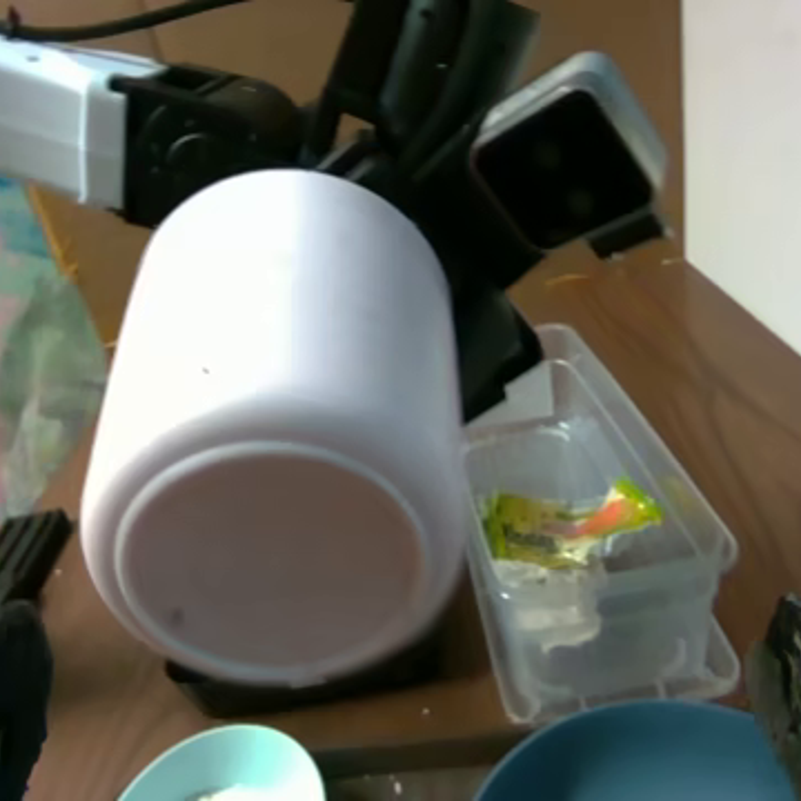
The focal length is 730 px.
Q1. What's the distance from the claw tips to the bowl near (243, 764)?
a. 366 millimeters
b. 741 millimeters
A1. a. 366 millimeters

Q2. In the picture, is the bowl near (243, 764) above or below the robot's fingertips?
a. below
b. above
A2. a. below

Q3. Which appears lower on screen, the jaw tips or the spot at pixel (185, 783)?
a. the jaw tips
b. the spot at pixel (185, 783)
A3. b. the spot at pixel (185, 783)

